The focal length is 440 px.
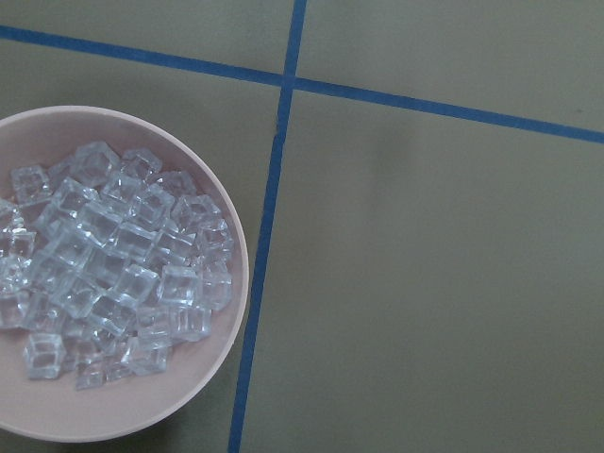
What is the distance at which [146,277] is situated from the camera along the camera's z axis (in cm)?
30.2

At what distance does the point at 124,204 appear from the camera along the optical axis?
0.299 m

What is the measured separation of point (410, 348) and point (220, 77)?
0.281 m

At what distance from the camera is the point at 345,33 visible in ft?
1.204

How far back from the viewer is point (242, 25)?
1.176 ft

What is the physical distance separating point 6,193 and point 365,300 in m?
0.284

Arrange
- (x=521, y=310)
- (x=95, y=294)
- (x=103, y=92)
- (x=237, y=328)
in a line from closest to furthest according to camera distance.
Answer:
1. (x=237, y=328)
2. (x=95, y=294)
3. (x=103, y=92)
4. (x=521, y=310)

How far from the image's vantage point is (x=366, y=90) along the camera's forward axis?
37.0cm

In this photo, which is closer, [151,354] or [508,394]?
[151,354]

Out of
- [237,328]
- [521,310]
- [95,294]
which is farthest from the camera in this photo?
[521,310]

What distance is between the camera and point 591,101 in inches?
15.35

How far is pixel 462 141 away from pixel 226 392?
0.295 metres

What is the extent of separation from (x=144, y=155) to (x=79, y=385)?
0.551 feet

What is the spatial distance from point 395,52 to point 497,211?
16.5 cm

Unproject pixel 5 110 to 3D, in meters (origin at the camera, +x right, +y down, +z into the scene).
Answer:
(-0.235, -0.090, 0.343)

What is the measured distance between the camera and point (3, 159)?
0.280 meters

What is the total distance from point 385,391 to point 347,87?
0.864 ft

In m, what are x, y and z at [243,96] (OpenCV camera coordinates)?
(-0.049, -0.106, 0.360)

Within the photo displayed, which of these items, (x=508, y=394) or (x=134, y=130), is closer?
(x=134, y=130)

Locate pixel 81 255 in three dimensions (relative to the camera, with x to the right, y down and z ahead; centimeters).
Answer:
(-15.0, 2.0, 29.5)

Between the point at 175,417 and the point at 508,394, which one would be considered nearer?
the point at 175,417

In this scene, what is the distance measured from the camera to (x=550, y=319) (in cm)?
39.3

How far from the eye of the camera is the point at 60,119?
265 millimetres
